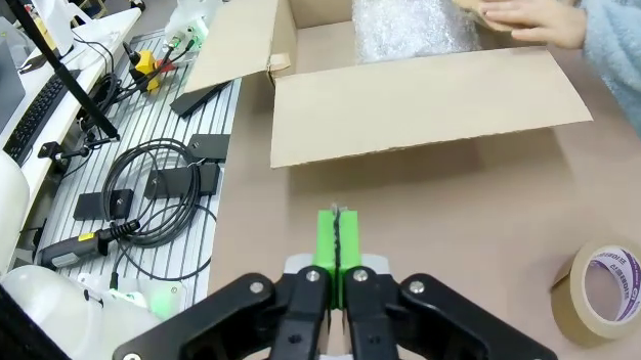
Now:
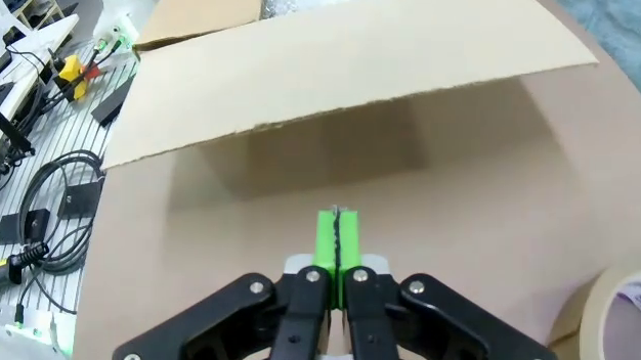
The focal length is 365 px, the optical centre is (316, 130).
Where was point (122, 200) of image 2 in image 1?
[244, 185]
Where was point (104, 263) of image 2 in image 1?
[234, 233]
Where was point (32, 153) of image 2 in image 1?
[117, 139]
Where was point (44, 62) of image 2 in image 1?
[111, 53]
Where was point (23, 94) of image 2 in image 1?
[92, 82]
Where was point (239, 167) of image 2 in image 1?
[343, 163]
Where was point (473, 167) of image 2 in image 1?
[507, 172]
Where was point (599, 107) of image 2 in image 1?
[598, 135]
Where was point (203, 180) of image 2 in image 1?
[315, 171]
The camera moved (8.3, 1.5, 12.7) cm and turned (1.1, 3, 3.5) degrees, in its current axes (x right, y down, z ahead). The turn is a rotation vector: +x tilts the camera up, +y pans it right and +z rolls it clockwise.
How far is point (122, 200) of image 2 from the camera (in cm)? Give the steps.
In image 1: (244, 185)
Lens distortion: too large to triangulate
Estimated depth ≈ 32.4 cm
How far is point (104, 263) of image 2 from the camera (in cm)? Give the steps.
In image 1: (234, 233)
Lens distortion: too large to triangulate
Estimated depth ≈ 27.9 cm
